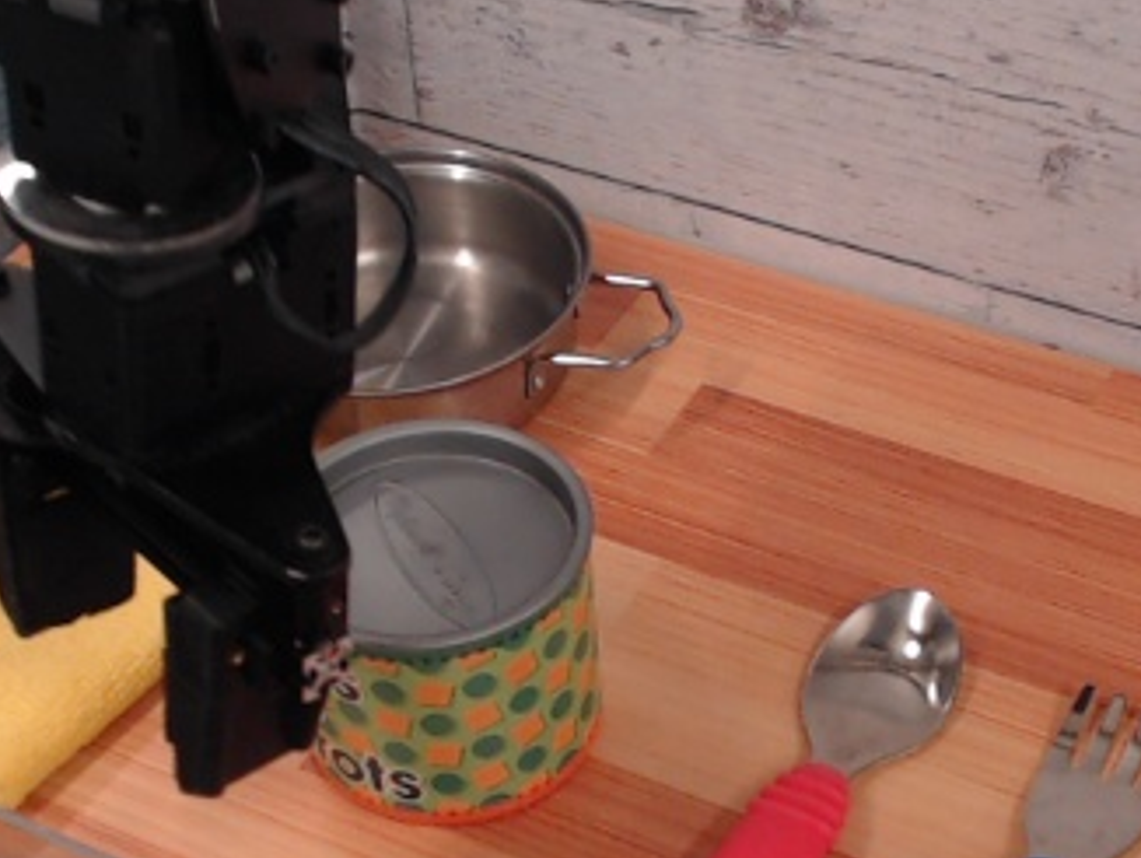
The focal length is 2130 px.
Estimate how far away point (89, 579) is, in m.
0.412
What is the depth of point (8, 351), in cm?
36.8
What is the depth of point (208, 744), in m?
0.363
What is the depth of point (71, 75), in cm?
30.9
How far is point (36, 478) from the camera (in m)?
0.388
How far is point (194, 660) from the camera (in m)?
0.351
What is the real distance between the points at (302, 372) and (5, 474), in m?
0.062
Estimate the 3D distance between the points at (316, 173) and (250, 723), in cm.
9.9
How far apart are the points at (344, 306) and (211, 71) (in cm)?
5.5
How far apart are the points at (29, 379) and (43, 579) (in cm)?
5.4
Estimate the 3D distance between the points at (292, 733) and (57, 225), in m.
0.109
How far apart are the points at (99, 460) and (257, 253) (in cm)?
4.4
